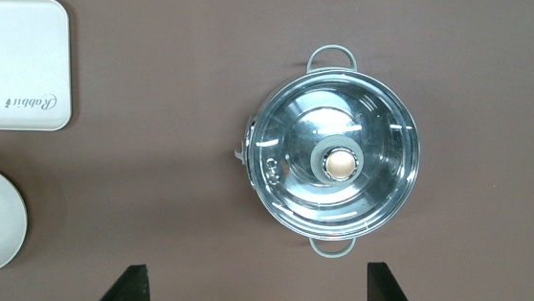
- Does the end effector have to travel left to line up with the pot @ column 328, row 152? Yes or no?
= No
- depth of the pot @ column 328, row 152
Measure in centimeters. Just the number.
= 47.3
